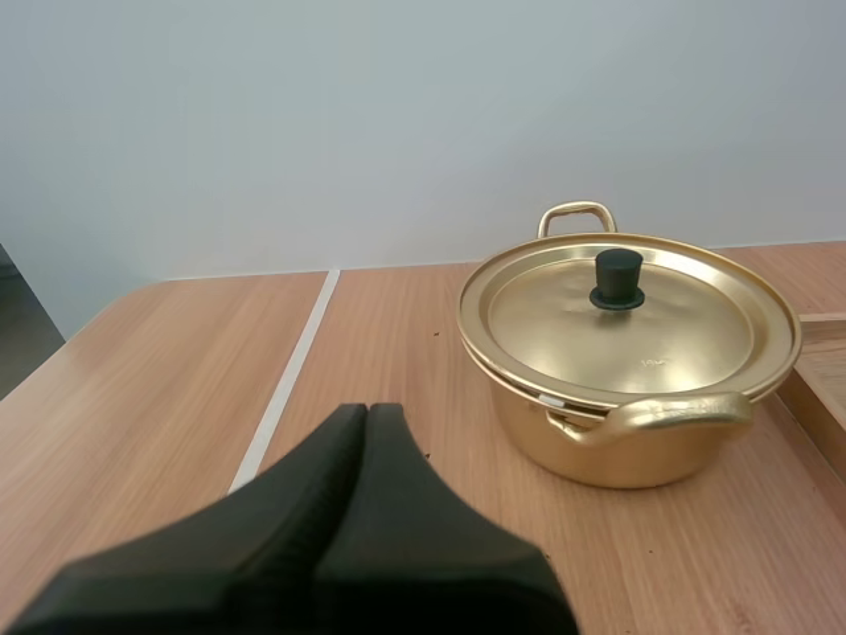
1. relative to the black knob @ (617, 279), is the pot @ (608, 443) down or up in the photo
down
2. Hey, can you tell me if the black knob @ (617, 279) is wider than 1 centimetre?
yes
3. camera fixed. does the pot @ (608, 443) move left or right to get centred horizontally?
left
